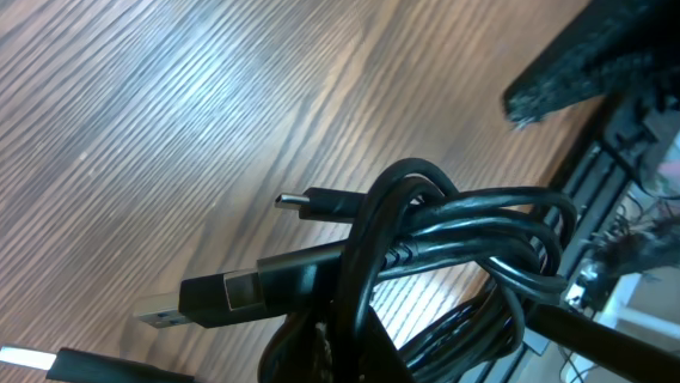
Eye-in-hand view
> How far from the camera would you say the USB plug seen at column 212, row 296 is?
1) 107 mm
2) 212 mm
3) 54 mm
1) 107 mm
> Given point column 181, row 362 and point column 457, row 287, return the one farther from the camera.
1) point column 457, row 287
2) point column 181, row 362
1) point column 457, row 287
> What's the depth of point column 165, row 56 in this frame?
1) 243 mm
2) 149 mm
1) 243 mm
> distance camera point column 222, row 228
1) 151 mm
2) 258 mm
2) 258 mm
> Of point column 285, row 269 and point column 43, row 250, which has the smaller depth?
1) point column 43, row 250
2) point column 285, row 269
2) point column 285, row 269
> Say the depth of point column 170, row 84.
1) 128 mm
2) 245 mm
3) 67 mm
2) 245 mm
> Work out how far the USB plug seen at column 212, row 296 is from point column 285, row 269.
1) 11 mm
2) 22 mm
2) 22 mm
